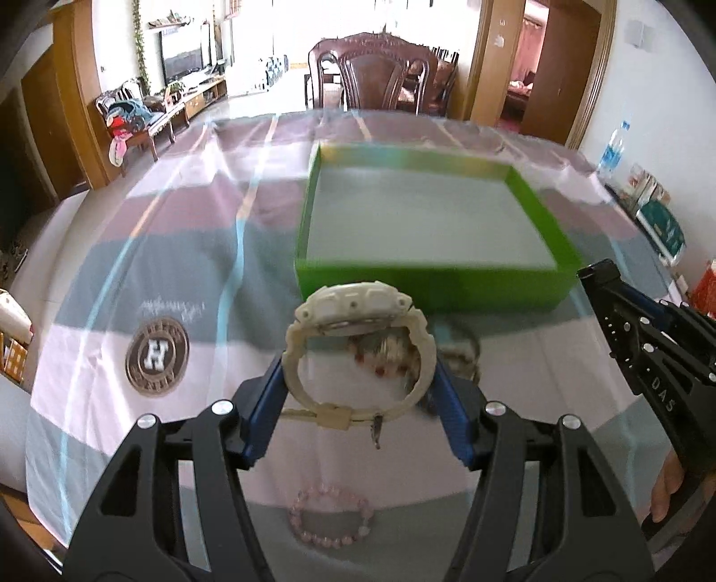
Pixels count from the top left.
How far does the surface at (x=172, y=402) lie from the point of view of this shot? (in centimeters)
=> 18.3 cm
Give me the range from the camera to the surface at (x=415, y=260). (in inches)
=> 11.5 in
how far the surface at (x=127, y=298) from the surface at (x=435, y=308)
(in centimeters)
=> 34.5 cm
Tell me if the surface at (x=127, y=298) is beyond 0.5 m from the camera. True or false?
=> false
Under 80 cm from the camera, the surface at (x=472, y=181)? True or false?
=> true
